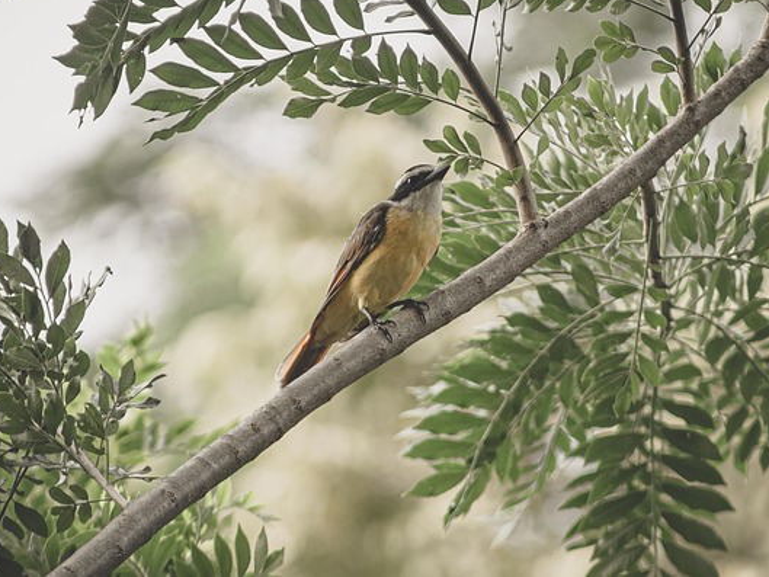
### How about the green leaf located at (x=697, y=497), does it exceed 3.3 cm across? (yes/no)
No.

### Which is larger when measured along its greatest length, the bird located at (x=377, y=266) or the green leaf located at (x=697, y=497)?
The bird.

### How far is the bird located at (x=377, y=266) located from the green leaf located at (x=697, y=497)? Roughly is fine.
29 cm.

